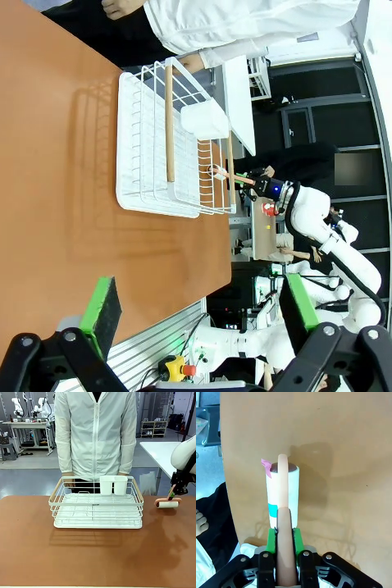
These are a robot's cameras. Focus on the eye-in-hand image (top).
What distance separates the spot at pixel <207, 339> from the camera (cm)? 101.1 centimetres.
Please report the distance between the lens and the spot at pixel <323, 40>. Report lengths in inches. 131.8 inches.
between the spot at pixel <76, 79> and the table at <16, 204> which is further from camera The spot at pixel <76, 79>.
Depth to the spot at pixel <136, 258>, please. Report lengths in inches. 25.0 inches.
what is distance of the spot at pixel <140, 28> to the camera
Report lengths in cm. 74.1 centimetres.
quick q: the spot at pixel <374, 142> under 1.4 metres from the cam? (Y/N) N.
